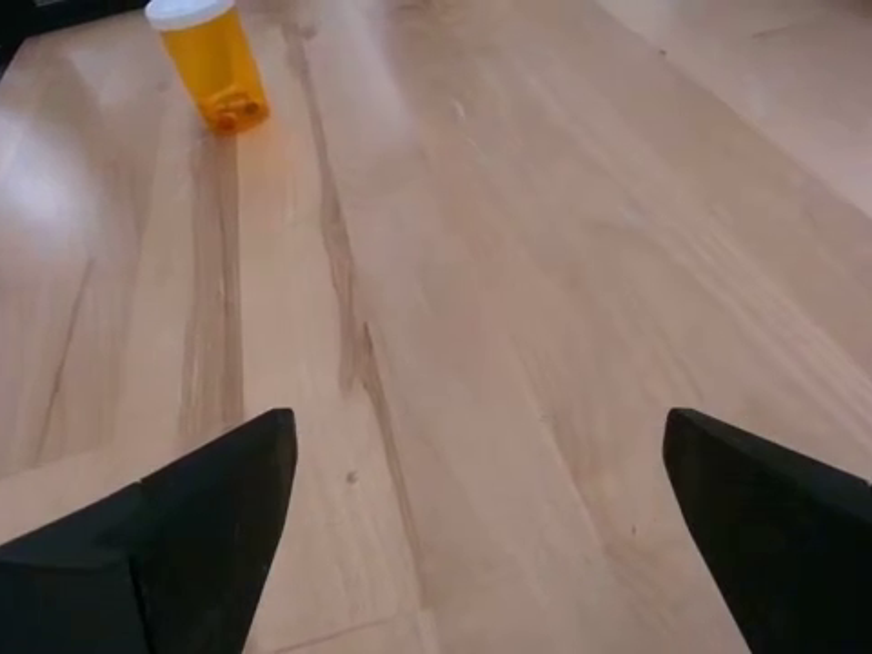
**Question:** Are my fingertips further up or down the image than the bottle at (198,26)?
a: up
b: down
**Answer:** b

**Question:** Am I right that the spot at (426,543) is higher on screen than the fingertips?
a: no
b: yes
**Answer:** a

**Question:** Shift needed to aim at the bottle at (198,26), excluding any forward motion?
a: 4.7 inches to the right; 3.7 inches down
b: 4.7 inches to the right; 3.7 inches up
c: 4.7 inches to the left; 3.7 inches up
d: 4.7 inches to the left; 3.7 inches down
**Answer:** c

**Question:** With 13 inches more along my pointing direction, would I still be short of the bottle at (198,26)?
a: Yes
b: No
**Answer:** b

